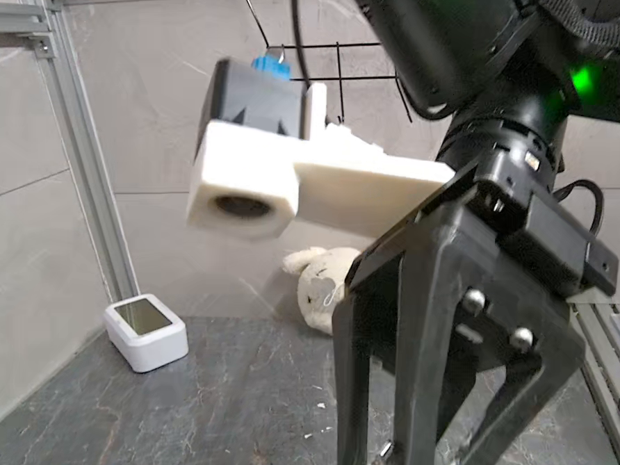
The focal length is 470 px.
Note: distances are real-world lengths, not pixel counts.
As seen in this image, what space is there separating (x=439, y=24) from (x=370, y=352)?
0.124m

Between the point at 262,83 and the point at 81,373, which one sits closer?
the point at 262,83

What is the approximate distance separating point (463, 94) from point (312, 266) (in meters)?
0.515

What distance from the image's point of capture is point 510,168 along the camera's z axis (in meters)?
0.147

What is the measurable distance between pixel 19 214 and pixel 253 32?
0.385 meters

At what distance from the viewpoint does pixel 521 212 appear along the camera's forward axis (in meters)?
0.145

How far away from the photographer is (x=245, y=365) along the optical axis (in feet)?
2.133

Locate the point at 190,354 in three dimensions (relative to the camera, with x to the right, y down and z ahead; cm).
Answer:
(-16.3, 16.5, 69.3)

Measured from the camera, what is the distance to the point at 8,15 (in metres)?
0.665

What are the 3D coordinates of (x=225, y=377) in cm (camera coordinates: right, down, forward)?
(-10.5, 18.0, 63.1)

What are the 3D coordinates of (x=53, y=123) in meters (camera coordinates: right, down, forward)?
(-0.359, -0.143, 0.753)

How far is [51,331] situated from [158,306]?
0.477ft

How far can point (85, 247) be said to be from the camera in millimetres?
798

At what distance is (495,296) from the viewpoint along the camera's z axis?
0.464ft

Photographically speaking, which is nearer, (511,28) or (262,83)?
(262,83)

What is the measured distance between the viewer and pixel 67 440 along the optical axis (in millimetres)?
568

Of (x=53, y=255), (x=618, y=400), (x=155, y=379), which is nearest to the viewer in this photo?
(x=618, y=400)

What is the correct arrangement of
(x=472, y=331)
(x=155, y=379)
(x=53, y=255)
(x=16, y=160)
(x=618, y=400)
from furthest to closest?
(x=53, y=255), (x=16, y=160), (x=155, y=379), (x=618, y=400), (x=472, y=331)

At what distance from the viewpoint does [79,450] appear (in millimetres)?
549

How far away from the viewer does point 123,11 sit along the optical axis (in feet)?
2.335

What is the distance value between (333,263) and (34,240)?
16.13 inches

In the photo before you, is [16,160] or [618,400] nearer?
[618,400]

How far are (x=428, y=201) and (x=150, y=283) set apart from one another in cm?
76.4
